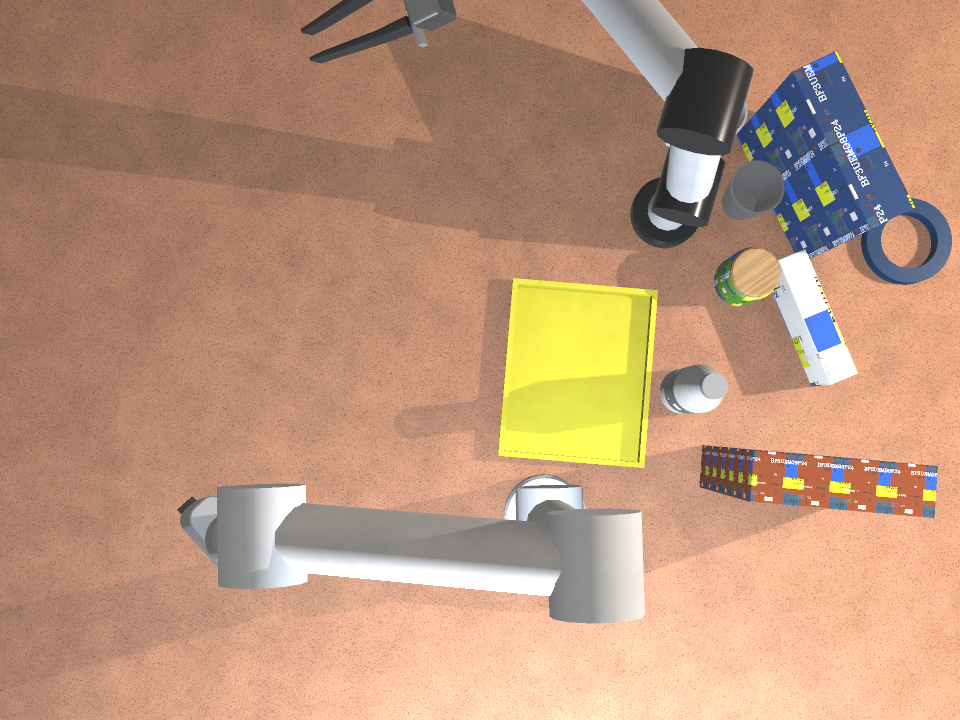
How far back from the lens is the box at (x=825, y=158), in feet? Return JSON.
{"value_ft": 4.5}

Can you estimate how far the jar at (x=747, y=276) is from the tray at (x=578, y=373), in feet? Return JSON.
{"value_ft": 0.9}

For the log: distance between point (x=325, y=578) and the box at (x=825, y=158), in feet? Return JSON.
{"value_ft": 2.7}

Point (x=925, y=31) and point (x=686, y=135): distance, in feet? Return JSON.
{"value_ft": 2.4}

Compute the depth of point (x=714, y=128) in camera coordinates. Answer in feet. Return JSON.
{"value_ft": 3.5}

